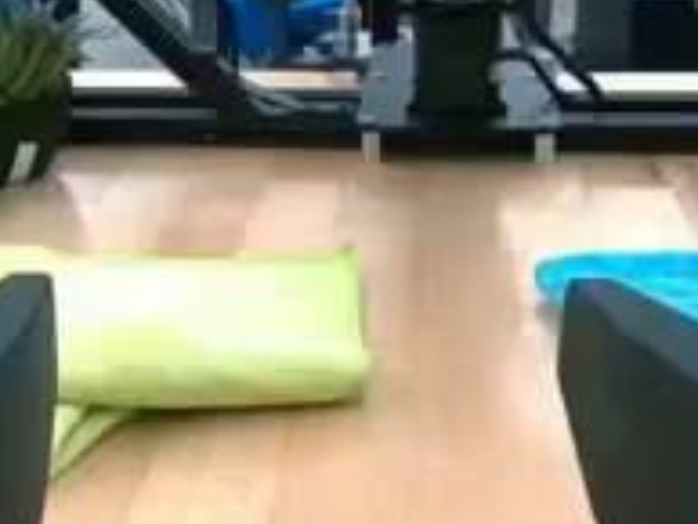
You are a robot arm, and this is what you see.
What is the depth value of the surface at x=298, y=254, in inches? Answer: 24.0 inches
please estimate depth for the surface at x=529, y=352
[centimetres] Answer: 52.1 centimetres
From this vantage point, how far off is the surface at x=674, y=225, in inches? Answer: 25.3 inches
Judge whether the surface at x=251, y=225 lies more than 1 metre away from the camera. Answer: No
